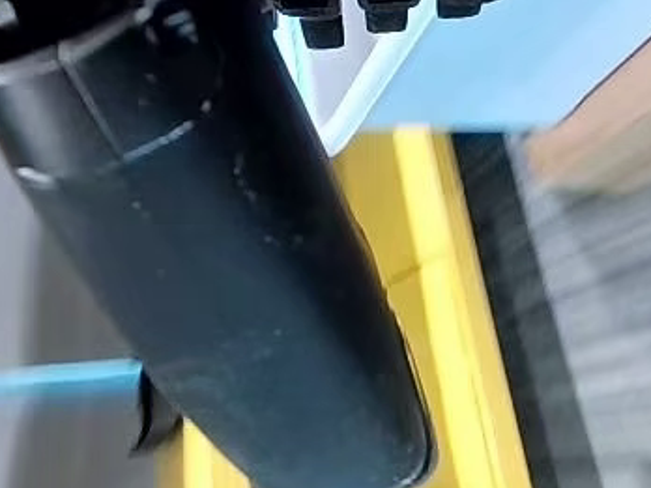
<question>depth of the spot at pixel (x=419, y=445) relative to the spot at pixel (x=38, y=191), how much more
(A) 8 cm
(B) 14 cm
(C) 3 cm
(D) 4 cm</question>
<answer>D</answer>
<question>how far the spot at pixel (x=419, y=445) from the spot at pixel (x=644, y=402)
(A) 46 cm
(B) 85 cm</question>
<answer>B</answer>
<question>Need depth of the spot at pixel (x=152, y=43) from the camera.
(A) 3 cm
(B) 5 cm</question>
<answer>B</answer>
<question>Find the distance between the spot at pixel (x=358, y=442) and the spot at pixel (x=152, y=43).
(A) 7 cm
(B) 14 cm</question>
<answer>A</answer>
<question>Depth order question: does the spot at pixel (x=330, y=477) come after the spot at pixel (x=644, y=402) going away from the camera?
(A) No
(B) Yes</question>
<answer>A</answer>
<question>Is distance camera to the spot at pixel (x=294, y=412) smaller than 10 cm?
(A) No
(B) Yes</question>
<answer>B</answer>
